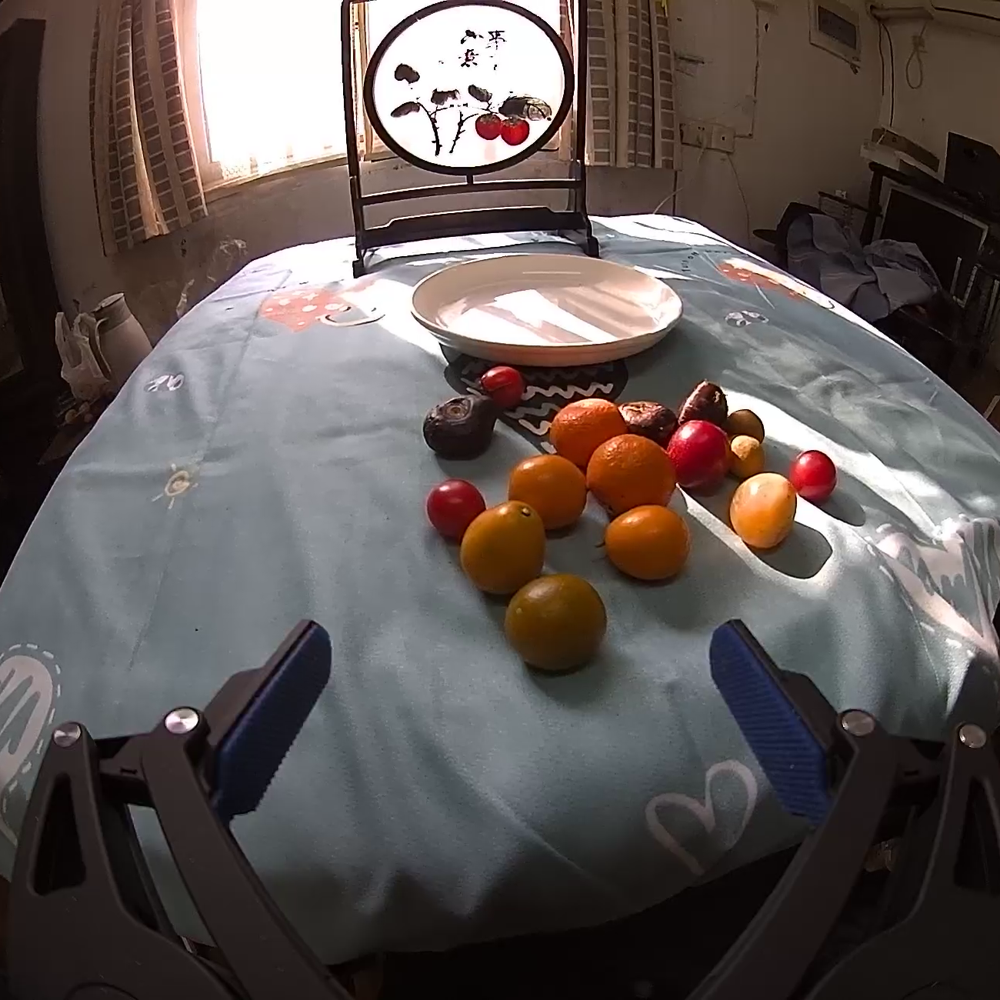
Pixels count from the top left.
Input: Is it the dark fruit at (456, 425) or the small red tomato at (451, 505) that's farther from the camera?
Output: The dark fruit.
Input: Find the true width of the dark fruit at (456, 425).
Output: About 4.3 cm.
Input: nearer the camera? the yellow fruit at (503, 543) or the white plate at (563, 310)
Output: The yellow fruit.
